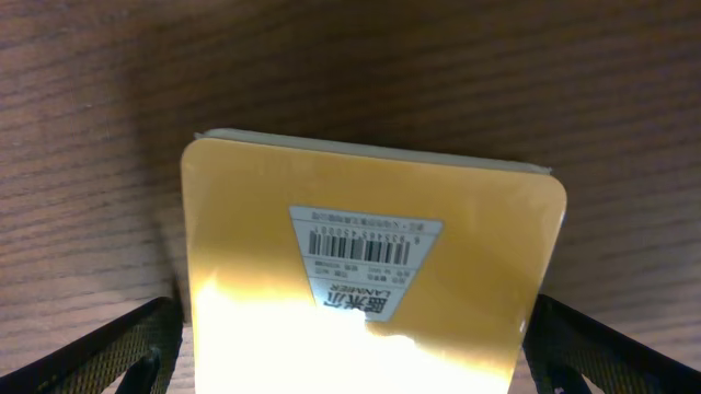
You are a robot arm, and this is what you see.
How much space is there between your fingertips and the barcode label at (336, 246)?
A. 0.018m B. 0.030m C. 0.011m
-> B. 0.030m
